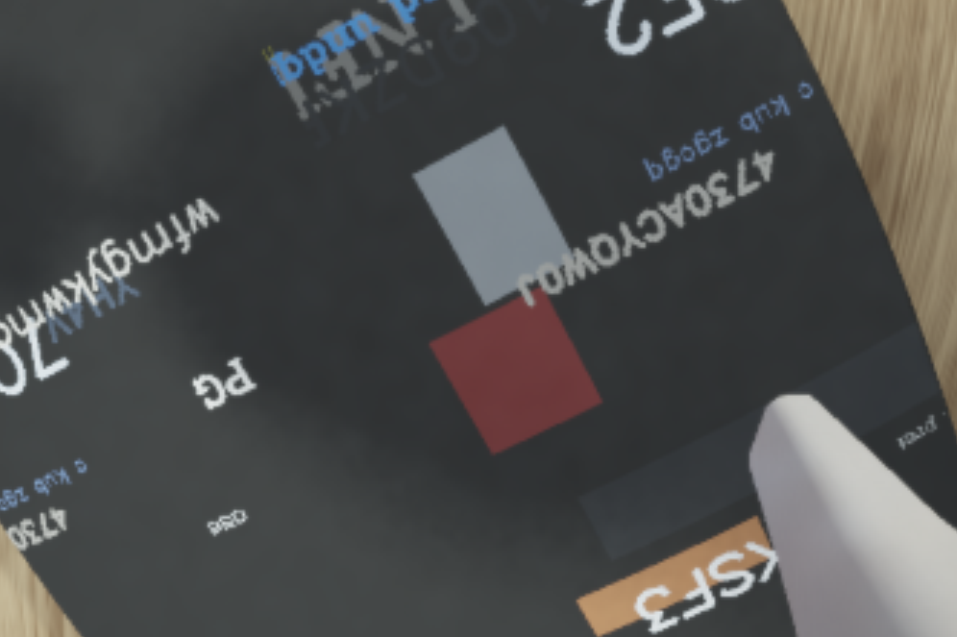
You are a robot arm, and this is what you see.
Input: How far ahead, along the approach direction, is point (1,505) from the gripper fingers?
[A] 7.6cm [B] 1.8cm [C] 3.7cm
Output: C
Input: In which direction and by how much should the end effector translate sideways to align with the book @ (361,191), in cm?
Output: right 0.6cm
Input: Lateral offset, tool tip to point (1,505)?
[A] right 6.3cm [B] left 6.3cm
Output: B
Input: fingertips to the book @ (361,191), forward component along the approach axis only?
[A] 5.1cm [B] 9.4cm [C] 17.3cm [D] 2.8cm
Output: A
